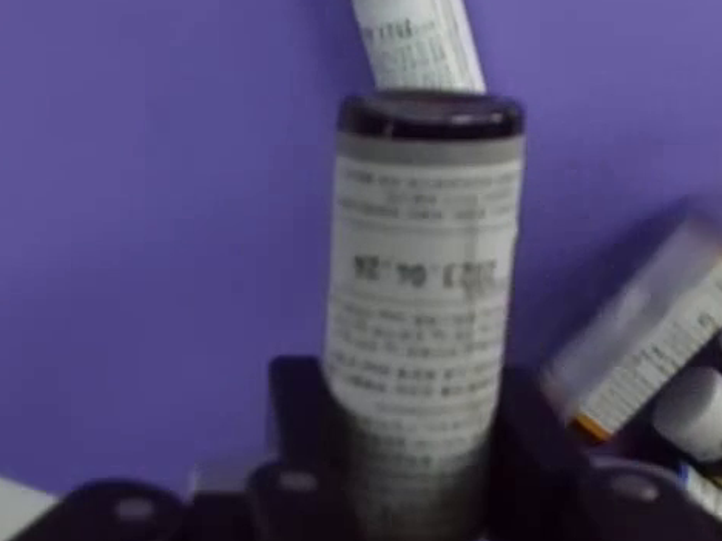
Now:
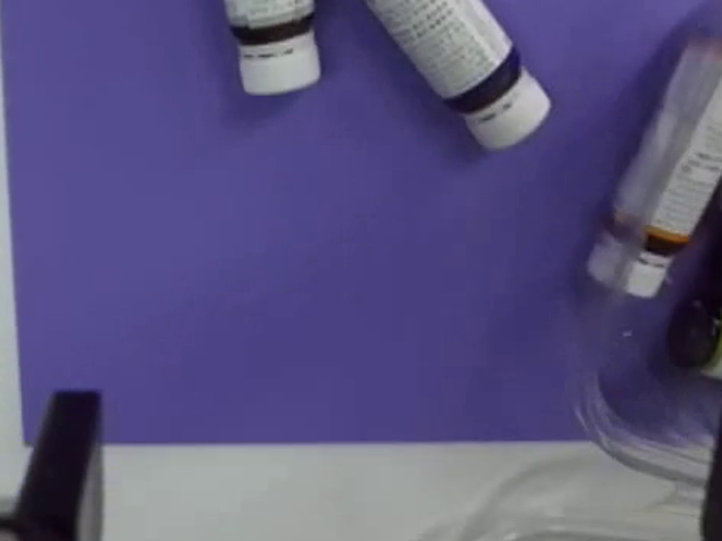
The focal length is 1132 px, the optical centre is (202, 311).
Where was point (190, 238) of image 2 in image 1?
[75, 235]
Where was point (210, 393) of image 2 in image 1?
[33, 419]
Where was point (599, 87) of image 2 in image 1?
[572, 237]
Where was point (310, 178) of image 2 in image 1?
[232, 219]
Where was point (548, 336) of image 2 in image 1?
hidden
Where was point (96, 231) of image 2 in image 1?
out of view
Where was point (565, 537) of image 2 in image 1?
out of view
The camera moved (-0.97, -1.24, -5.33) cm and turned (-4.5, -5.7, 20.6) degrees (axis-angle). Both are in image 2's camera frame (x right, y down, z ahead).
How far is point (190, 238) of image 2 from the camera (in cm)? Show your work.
In image 1: (75, 235)
Lens distortion: small
Without the rotation = (75, 235) rotated by (4.5, 5.7, -20.6) degrees = (151, 177)
Parallax in y = 177 - 238 = -61 px
Pixels from centre = 177 - 311 = -134 px
Depth = (focal length * move down - pixels from centre * move ahead) / parallax = (1132 * (-1.24) - (-134) * (-5.33)) / (-61) = (-1403.68 - 714.22) / (-61) = -2117.9 / (-61) = 34.7 cm
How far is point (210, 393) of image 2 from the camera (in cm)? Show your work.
In image 1: (33, 419)
Lens distortion: small
Without the rotation = (33, 419) rotated by (4.5, 5.7, -20.6) degrees = (177, 363)
Parallax in x = 177 - 210 = -33 px
Pixels from centre = 177 - 202 = -25 px
Depth = (focal length * move right - pixels from centre * move ahead) / parallax = (1132 * (-0.97) - (-25) * (-5.33)) / (-33) = (-1098.04 - 133.25) / (-33) = -1231.29 / (-33) = 37.3 cm
